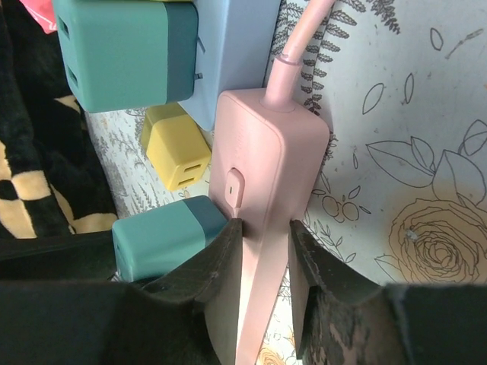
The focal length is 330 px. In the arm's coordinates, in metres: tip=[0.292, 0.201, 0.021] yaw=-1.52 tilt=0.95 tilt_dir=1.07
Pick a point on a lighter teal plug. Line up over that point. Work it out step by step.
Lighter teal plug: pixel (163, 235)
Where the gripper would land: (298, 212)
Offset right in the picture ≈ -0.020 m
Offset up in the picture ≈ 0.003 m
Picture right, in the arm's axes = (cos(yaw), sin(yaw)) = (cos(-1.52), sin(-1.52)) = (0.051, -0.999)
Picture up, in the arm's axes = (-sin(yaw), cos(yaw)) = (0.999, 0.051)
Move = offset right × picture right + offset up × picture up = -0.020 × (0.051, -0.999) + 0.003 × (0.999, 0.051) = (0.002, 0.020) m
Target = tip + move = (0.292, 0.201) + (0.002, 0.020) = (0.294, 0.221) m
Length of the move = √(0.002² + 0.020²) = 0.02010 m
Already lined up (within 0.02 m)? 0.02010 ≥ 0.02, so no
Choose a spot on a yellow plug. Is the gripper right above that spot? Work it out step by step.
Yellow plug: pixel (172, 141)
Where the gripper would land: (298, 212)
Offset right in the picture ≈ -0.085 m
Offset up in the picture ≈ 0.022 m
Picture right, in the arm's axes = (cos(yaw), sin(yaw)) = (cos(-1.52), sin(-1.52)) = (0.051, -0.999)
Picture up, in the arm's axes = (-sin(yaw), cos(yaw)) = (0.999, 0.051)
Move = offset right × picture right + offset up × picture up = -0.085 × (0.051, -0.999) + 0.022 × (0.999, 0.051) = (0.018, 0.086) m
Target = tip + move = (0.292, 0.201) + (0.018, 0.086) = (0.310, 0.287) m
Length of the move = √(0.018² + 0.086²) = 0.088 m
Lined up (within 0.02 m)? 0.088 ≥ 0.02, so no
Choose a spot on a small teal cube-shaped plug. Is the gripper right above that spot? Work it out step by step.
Small teal cube-shaped plug: pixel (127, 38)
Where the gripper would land: (298, 212)
Offset right in the picture ≈ -0.030 m
Offset up in the picture ≈ 0.080 m
Picture right, in the arm's axes = (cos(yaw), sin(yaw)) = (cos(-1.52), sin(-1.52)) = (0.051, -0.999)
Picture up, in the arm's axes = (-sin(yaw), cos(yaw)) = (0.999, 0.051)
Move = offset right × picture right + offset up × picture up = -0.030 × (0.051, -0.999) + 0.080 × (0.999, 0.051) = (0.078, 0.034) m
Target = tip + move = (0.292, 0.201) + (0.078, 0.034) = (0.370, 0.235) m
Length of the move = √(0.078² + 0.034²) = 0.085 m
Lined up (within 0.02 m)? 0.085 ≥ 0.02, so no
